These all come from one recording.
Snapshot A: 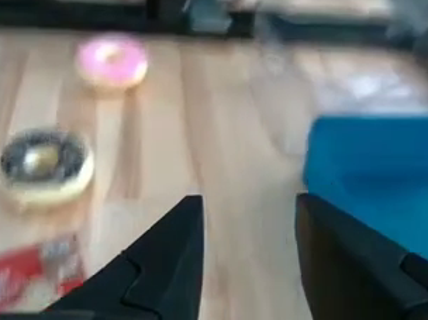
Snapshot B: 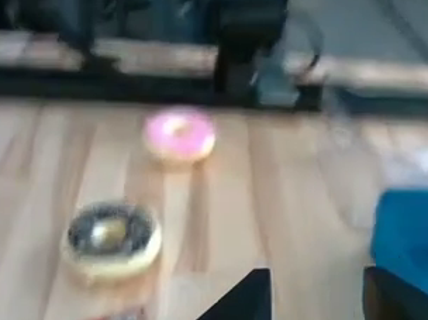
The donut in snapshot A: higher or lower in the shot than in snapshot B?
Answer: higher
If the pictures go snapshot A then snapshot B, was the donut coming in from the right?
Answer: no
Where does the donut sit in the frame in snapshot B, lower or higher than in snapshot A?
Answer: lower
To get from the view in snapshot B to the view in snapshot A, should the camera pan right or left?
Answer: right
